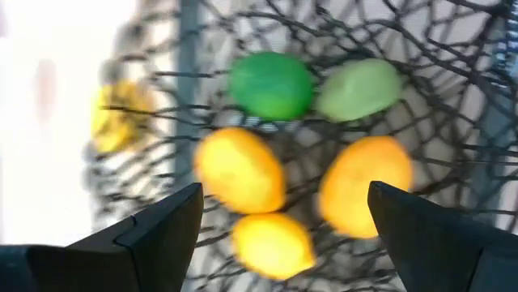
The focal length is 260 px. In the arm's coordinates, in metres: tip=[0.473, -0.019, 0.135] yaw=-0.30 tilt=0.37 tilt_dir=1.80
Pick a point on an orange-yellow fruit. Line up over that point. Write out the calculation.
Orange-yellow fruit: pixel (238, 167)
Spot straight below the gripper: (301, 165)
Offset right in the image ~ -0.043 m
Offset up in the image ~ 0.003 m
Image right, in the arm's axes = (cos(yaw), sin(yaw)) = (cos(-0.30), sin(-0.30)) = (0.955, -0.296)
Image up, in the arm's axes = (-sin(yaw), cos(yaw)) = (0.296, 0.955)
Move = offset right * image right + offset up * image up = -0.043 * (0.955, -0.296) + 0.003 * (0.296, 0.955) = (-0.040, 0.016) m
Goal = tip + move = (0.473, -0.019) + (-0.040, 0.016) = (0.433, -0.003) m
Distance to move = sqrt((-0.040)**2 + 0.016**2) = 0.043 m
Already lined up (within 0.02 m)? 0.043 >= 0.02, so no
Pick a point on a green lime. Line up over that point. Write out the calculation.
Green lime: pixel (270, 86)
Spot straight below the gripper: (301, 165)
Offset right in the image ~ -0.019 m
Offset up in the image ~ 0.060 m
Image right, in the arm's axes = (cos(yaw), sin(yaw)) = (cos(-0.30), sin(-0.30)) = (0.955, -0.296)
Image up, in the arm's axes = (-sin(yaw), cos(yaw)) = (0.296, 0.955)
Move = offset right * image right + offset up * image up = -0.019 * (0.955, -0.296) + 0.060 * (0.296, 0.955) = (0.000, 0.063) m
Goal = tip + move = (0.473, -0.019) + (0.000, 0.063) = (0.473, 0.044) m
Distance to move = sqrt(0.000**2 + 0.063**2) = 0.063 m
Already lined up (within 0.02 m)? 0.063 >= 0.02, so no
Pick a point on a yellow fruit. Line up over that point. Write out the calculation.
Yellow fruit: pixel (375, 159)
Spot straight below the gripper: (301, 165)
Offset right in the image ~ 0.053 m
Offset up in the image ~ 0.009 m
Image right, in the arm's axes = (cos(yaw), sin(yaw)) = (cos(-0.30), sin(-0.30)) = (0.955, -0.296)
Image up, in the arm's axes = (-sin(yaw), cos(yaw)) = (0.296, 0.955)
Move = offset right * image right + offset up * image up = 0.053 * (0.955, -0.296) + 0.009 * (0.296, 0.955) = (0.053, -0.007) m
Goal = tip + move = (0.473, -0.019) + (0.053, -0.007) = (0.526, -0.026) m
Distance to move = sqrt(0.053**2 + (-0.007)**2) = 0.053 m
Already lined up (within 0.02 m)? 0.053 >= 0.02, so no
